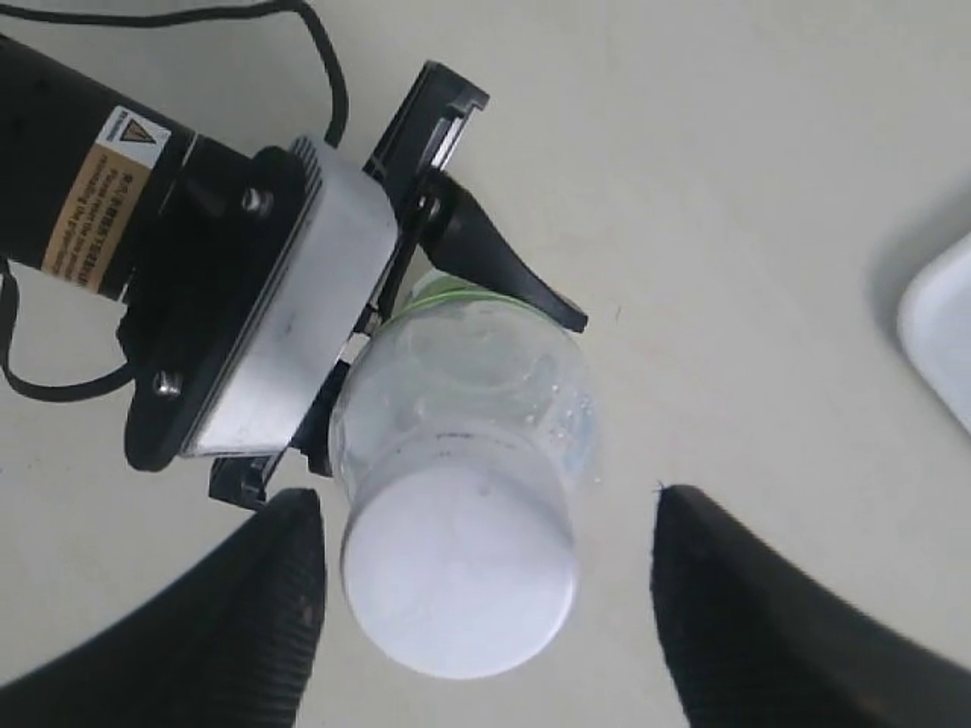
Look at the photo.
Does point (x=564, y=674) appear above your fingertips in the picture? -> No
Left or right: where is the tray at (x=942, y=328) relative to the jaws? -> Right
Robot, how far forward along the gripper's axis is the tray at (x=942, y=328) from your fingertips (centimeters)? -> ~21.9 cm
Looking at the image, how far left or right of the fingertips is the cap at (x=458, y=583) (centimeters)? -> Left 0.5 cm
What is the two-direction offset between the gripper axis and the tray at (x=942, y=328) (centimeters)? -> Right 21.0 cm / down 4.3 cm
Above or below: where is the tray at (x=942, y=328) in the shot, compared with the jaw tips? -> Above
